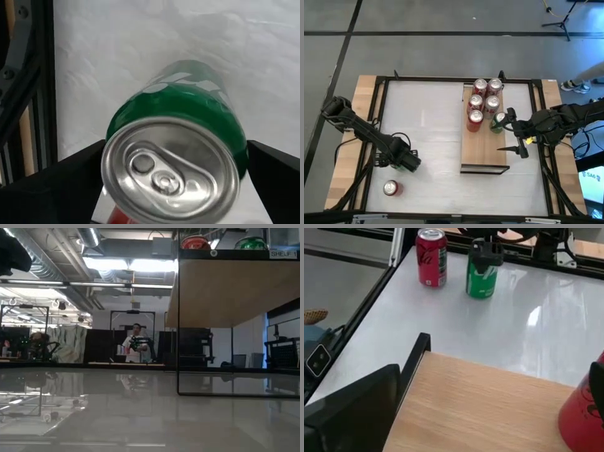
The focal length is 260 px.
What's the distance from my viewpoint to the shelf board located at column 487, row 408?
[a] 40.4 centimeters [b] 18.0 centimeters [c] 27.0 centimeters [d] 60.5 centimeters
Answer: c
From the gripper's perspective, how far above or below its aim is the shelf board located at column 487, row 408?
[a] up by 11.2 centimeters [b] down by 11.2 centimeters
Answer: b
